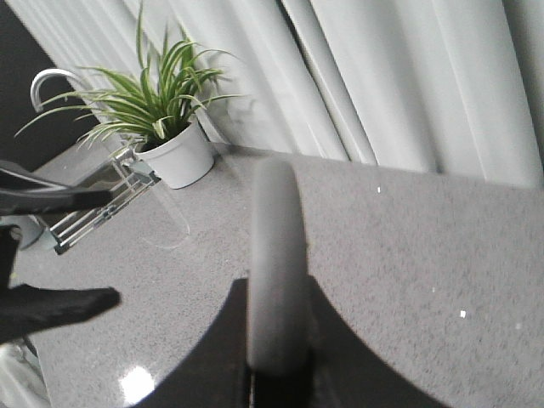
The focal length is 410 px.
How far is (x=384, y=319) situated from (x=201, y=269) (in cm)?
36.9

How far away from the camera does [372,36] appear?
576mm

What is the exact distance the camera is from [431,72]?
58.0 centimetres

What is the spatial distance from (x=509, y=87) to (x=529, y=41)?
5.3 cm

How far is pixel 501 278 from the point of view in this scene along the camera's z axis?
46.4cm

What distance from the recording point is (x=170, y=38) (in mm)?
1039

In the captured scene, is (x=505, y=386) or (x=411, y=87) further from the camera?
(x=411, y=87)

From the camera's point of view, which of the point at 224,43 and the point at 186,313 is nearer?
the point at 186,313

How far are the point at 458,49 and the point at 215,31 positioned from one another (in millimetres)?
547

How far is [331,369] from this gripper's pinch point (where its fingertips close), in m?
0.05

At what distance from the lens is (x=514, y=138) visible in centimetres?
52.6

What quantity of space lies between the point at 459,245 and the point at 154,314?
48.7cm

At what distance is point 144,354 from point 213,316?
0.383 feet

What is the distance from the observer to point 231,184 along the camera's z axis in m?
0.99

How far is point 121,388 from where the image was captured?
59.0cm

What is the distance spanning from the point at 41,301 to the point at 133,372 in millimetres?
469

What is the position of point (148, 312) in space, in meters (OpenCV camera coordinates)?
(-0.216, 0.200, 0.713)

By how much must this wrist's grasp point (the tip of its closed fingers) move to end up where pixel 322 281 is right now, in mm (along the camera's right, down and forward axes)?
(66, 90, 467)

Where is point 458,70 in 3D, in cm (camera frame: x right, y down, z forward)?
(22.1, -15.0, 50.7)

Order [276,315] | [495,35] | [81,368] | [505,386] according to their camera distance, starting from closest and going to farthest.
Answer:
1. [276,315]
2. [505,386]
3. [495,35]
4. [81,368]

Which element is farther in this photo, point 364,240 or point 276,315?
point 364,240

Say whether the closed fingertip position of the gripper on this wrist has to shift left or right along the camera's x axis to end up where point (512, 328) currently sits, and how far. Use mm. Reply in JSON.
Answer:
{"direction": "right", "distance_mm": 233}

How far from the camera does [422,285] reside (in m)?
0.50

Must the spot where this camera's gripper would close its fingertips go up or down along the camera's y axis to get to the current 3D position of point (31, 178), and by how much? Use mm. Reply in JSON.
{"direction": "up", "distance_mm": 41}

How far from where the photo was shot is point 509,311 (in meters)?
0.43

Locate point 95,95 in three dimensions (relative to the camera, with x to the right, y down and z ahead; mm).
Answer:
(-456, -252, 1064)

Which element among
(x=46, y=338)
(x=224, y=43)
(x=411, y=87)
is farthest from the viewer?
(x=224, y=43)
